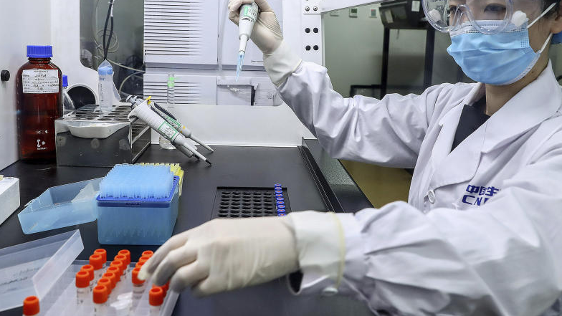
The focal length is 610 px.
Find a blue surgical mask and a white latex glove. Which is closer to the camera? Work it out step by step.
Blue surgical mask: pixel (495, 51), depth ≈ 92.6 cm
White latex glove: pixel (225, 255), depth ≈ 68.3 cm
Compare the depths: 68.3 < 92.6
Closer to the camera: white latex glove
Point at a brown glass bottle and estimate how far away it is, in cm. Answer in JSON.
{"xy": [38, 104], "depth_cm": 134.8}
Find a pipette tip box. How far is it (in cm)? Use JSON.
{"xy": [137, 218], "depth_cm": 89.2}
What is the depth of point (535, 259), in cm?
66.8
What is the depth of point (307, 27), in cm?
163.6
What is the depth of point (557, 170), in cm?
74.1
